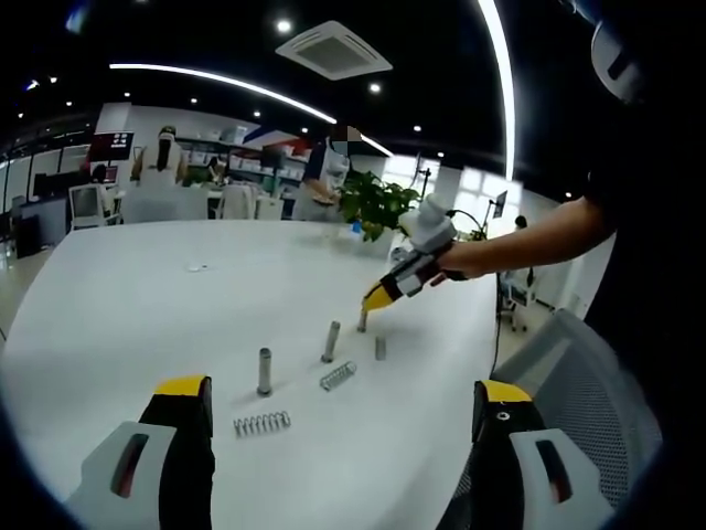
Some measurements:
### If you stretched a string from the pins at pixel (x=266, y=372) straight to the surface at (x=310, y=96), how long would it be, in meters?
About 4.757 meters, straight-line.

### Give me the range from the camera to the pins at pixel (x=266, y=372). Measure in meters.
About 0.199 meters.

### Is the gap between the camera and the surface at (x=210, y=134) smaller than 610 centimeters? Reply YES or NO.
YES

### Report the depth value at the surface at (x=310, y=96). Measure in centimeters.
343.1 centimeters from the camera.

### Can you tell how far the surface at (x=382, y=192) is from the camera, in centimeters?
85.2 centimeters.

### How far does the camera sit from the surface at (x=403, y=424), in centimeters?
Close to 20.7 centimeters.

